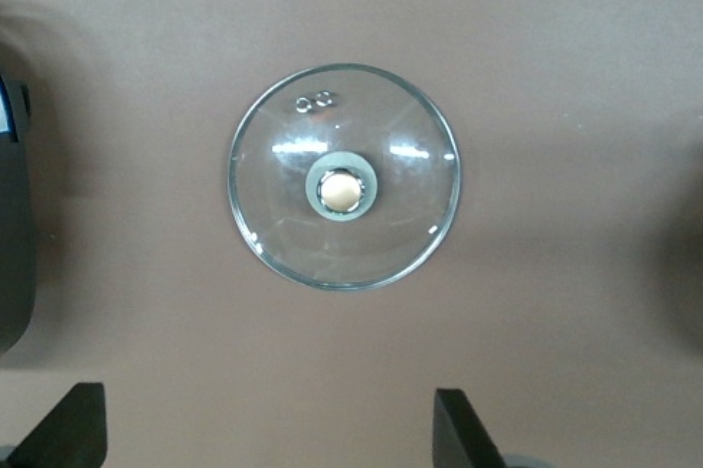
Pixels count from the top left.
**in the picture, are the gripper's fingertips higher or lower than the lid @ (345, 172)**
In the picture, the gripper's fingertips appear lower than the lid @ (345, 172).

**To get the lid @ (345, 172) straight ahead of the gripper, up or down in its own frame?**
You'd move up.

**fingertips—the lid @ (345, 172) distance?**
Around 37.7 cm to the lid @ (345, 172).

